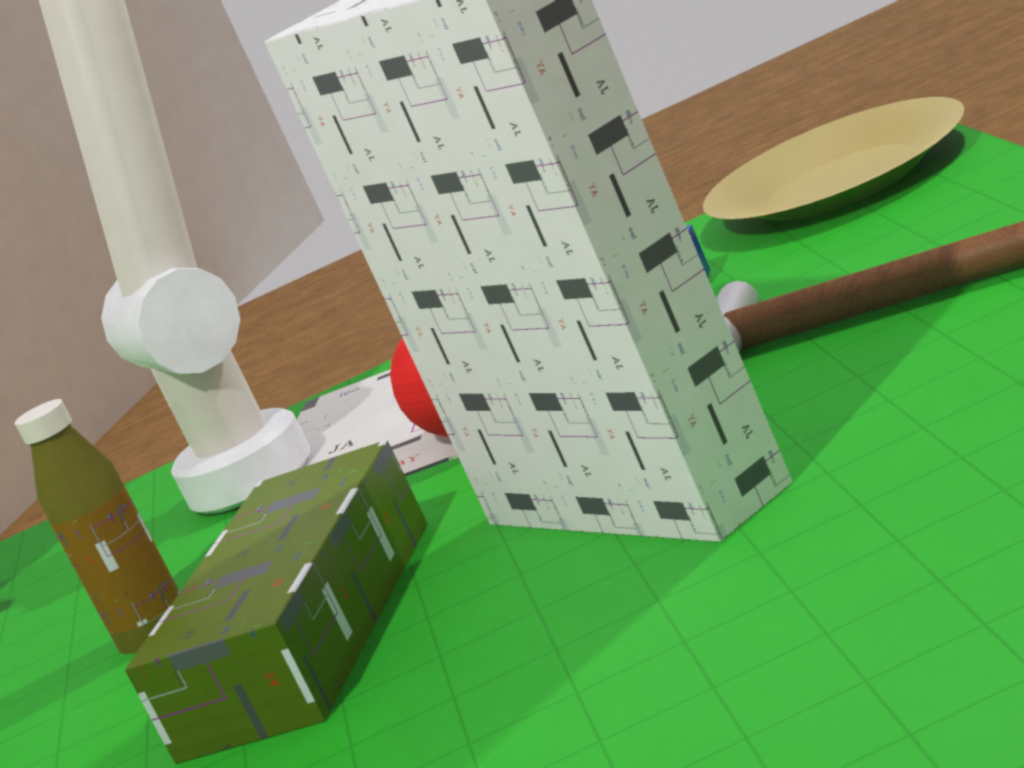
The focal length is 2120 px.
### Distance to the plate at (x=835, y=162) exceeds distance to pixel (x=362, y=633) by how much? (in m)
0.47

### Between pixel (x=205, y=205) and the bottle at (x=97, y=527), what's the distance? (in m)
4.81

### How far from the camera would you say the bottle at (x=97, y=527) is? (in m)
1.23

### Tell me the distance between the camera and the box at (x=280, y=605). (in m)
1.05

### Tell me the distance from the viewpoint to the hammer at (x=868, y=287). (in m)
1.25

### Is pixel (x=735, y=155) farther from the camera than pixel (x=168, y=701)?
yes

